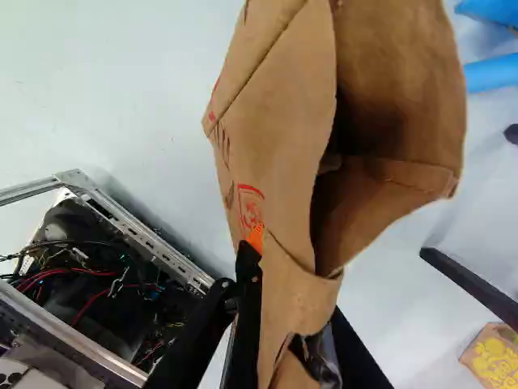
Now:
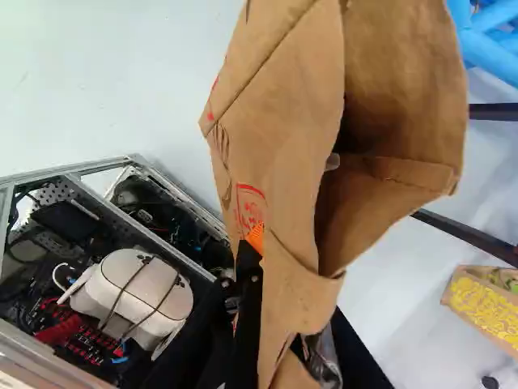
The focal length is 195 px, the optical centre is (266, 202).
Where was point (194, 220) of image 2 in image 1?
[150, 259]
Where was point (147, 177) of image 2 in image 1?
[86, 202]
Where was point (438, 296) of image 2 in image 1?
[456, 354]
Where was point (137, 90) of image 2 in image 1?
[77, 84]
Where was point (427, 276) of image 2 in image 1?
[449, 334]
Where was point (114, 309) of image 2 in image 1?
out of view
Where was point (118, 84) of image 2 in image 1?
[55, 76]
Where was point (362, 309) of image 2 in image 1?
hidden
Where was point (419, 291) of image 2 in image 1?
[436, 348]
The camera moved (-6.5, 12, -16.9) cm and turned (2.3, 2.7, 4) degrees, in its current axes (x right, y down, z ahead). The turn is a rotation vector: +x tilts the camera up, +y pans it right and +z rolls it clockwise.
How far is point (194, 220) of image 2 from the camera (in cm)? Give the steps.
Same point in image 1: (150, 259)
Lens distortion: small
With the camera's turn undone = (150, 259) rotated by (-2.3, -2.7, -4) degrees = (140, 278)
Shift in y = 278 − 220 = 58 px
Pixels from centre = 278 − 202 = 76 px
Depth = (focal length × move down − pixels from centre × move ahead) ÷ shift = (195 × 12 − 76 × (-16.9)) ÷ 58 = (2340 − (-1284.4)) ÷ 58 = 3624.4 ÷ 58 = 62.5 cm
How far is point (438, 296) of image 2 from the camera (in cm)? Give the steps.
Same point in image 1: (456, 354)
Lens distortion: too large to triangulate
Depth ≈ 88.1 cm
